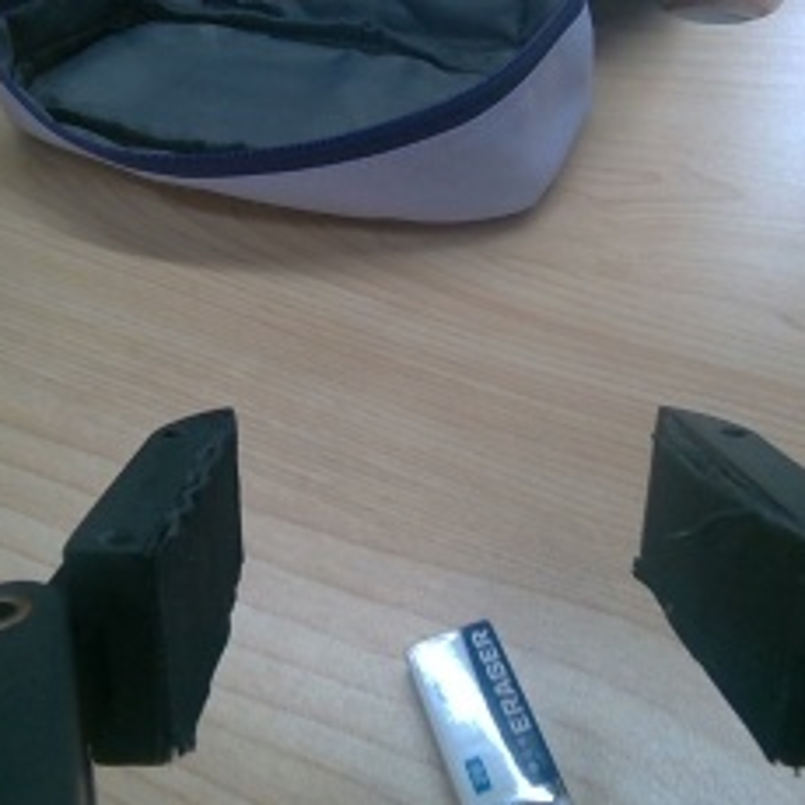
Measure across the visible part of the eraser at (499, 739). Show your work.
Actual span ≈ 1.7 cm
Edges: (445, 761), (536, 725)
Apparent span = sqrt((536 - 445)^2 + (761 - 725)^2) = 98 px
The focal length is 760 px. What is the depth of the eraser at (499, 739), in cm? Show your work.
Distance from the camera = focal length * actual span / apparent span = 760 * 1.7 / 98 = 13.2 cm
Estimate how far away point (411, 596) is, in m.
0.16
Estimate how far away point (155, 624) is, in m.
0.07
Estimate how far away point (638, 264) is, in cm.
21.7
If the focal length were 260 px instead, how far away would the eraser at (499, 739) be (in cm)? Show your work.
Distance from the camera = focal length * actual span / apparent span = 260 * 1.7 / 98 = 4.5 cm
